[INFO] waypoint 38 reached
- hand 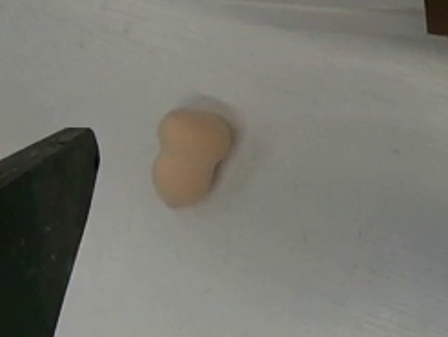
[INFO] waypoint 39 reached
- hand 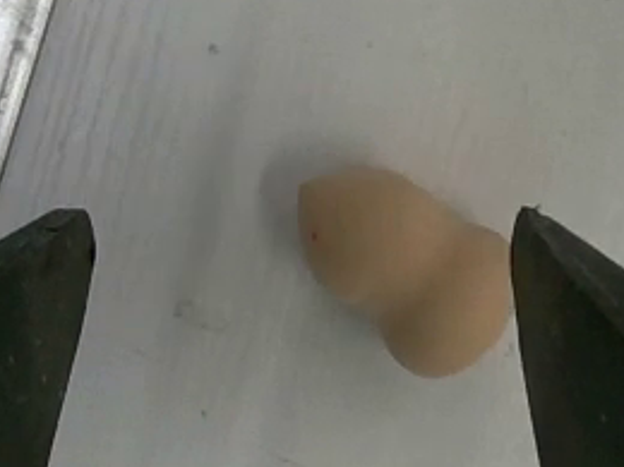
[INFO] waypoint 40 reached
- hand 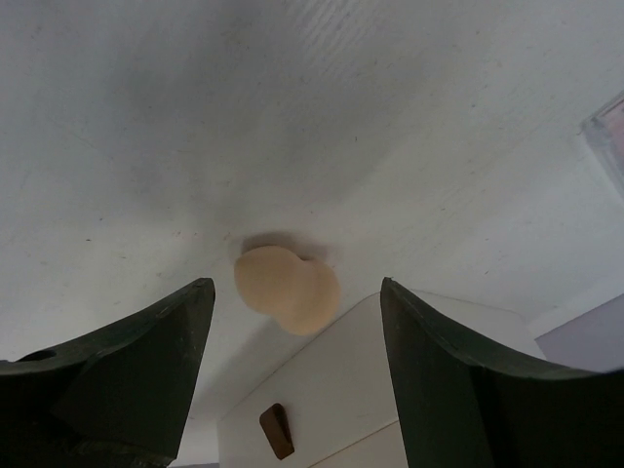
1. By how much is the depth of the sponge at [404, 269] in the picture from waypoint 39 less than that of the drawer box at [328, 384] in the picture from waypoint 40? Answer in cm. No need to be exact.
5
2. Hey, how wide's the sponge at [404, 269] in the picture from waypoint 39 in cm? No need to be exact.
3
